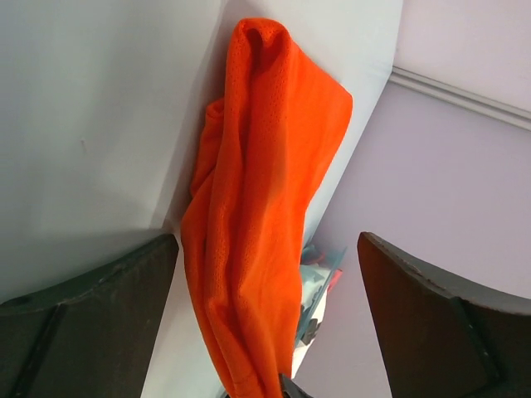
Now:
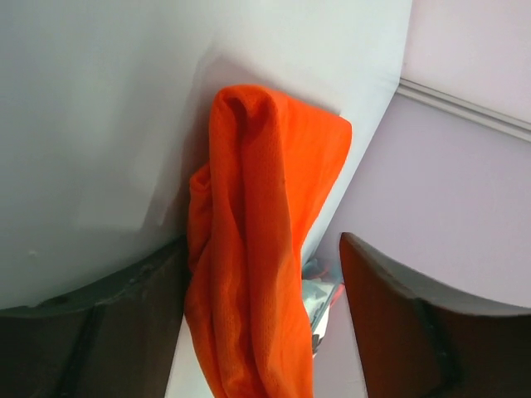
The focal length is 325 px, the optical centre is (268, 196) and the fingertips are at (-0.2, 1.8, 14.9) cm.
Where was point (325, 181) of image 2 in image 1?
[327, 149]
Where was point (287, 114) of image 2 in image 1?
[297, 61]
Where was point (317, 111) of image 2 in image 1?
[322, 71]
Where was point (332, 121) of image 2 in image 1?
[335, 87]
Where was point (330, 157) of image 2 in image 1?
[332, 124]
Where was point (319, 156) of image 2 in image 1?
[323, 119]
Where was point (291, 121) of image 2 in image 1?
[300, 71]
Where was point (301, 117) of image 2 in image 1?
[309, 71]
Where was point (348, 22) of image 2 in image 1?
out of view
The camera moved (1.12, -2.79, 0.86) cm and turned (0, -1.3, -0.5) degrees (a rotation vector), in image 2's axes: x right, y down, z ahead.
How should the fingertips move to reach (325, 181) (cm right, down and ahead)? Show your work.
Match in image 1: (327, 149)
Lens distortion: small
With the camera's turn undone = (327, 149) rotated by (0, 1.3, 0.5) degrees = (335, 149)
Disparity in y = 149 - 181 = -32 px
Pixels from centre = 149 - 196 = -47 px
Depth = (focal length * move down - pixels from centre * move ahead) / disparity = (325 * (-2.79) - (-47) * 0.86) / (-32) = (-906.75 - (-40.42)) / (-32) = -866.33 / (-32) = 27.1 cm
Right of the camera = (x - centre x) * depth / focal length = (325 - 268) * 27.1 / 325 = 4.8 cm
Down from the camera = (y - centre y) * depth / focal length = (181 - 196) * 27.1 / 325 = -1.3 cm
Offset = (right, down, depth) - fingertips = (4.8, -1.3, 27.1) - (-0.2, 1.8, 14.9) = (5.0, -3.1, 12.2) cm
Between the fingers? no
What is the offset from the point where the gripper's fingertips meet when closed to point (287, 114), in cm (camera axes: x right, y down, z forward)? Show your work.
Match in image 1: (297, 61)
Lens distortion: small
With the camera's turn undone = (297, 61) rotated by (0, 1.3, 0.5) degrees = (306, 61)
Disparity in y = 61 - 114 = -53 px
Pixels from centre = 61 - 196 = -135 px
Depth = (focal length * move down - pixels from centre * move ahead) / disparity = (325 * (-2.79) - (-135) * 0.86) / (-53) = (-906.75 - (-116.1)) / (-53) = -790.65 / (-53) = 14.9 cm
Right of the camera = (x - centre x) * depth / focal length = (287 - 268) * 14.9 / 325 = 0.9 cm
Down from the camera = (y - centre y) * depth / focal length = (114 - 196) * 14.9 / 325 = -3.8 cm
Offset = (right, down, depth) - fingertips = (0.9, -3.8, 14.9) - (-0.2, 1.8, 14.9) = (1.1, -5.6, 0.0) cm
Between the fingers? no
